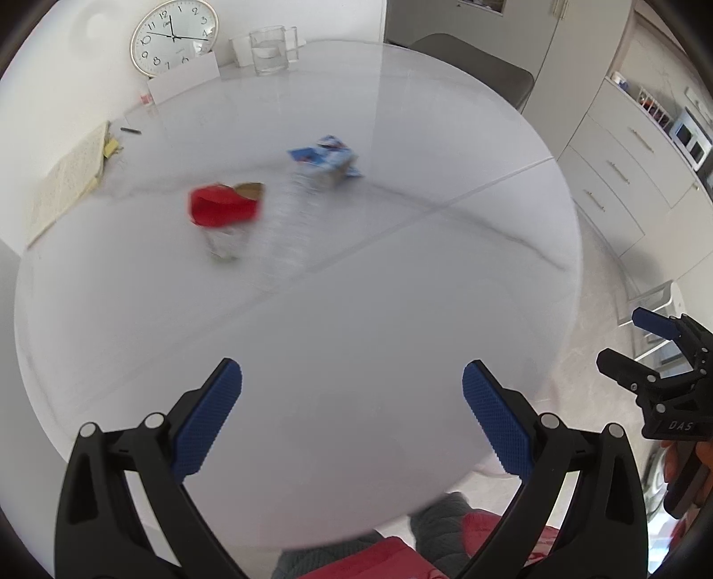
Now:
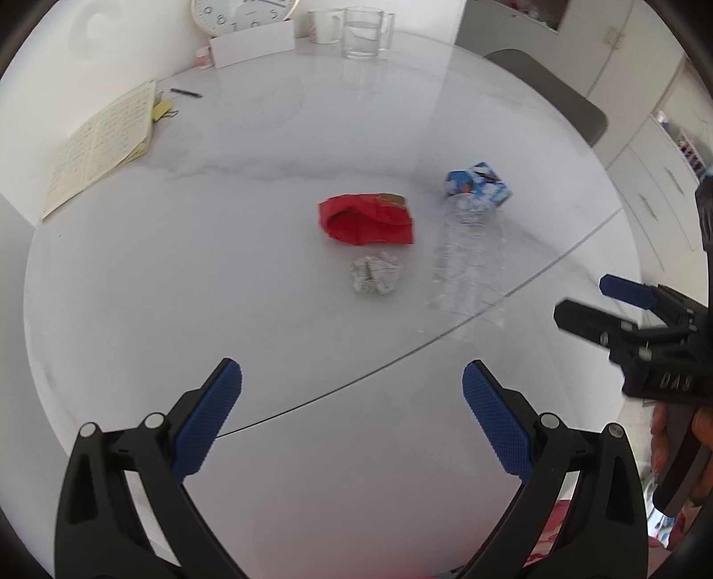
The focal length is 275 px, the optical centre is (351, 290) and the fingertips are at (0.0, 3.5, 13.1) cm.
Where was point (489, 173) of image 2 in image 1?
[334, 143]
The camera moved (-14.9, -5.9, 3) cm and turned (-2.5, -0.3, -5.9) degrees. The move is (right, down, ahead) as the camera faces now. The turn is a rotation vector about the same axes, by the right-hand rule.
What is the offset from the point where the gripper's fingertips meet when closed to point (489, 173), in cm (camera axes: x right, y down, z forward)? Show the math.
Match in image 1: (334, 143)
Lens distortion: too large to triangulate
Depth ≈ 25.2 cm
Right of the camera ≈ 14.9 cm
Down from the camera ≈ -12.7 cm
Offset = (right, down, depth) - fingertips = (14.9, -12.7, 25.2) - (0.0, 3.5, 13.1) = (14.9, -16.2, 12.1) cm
Between the fingers? no
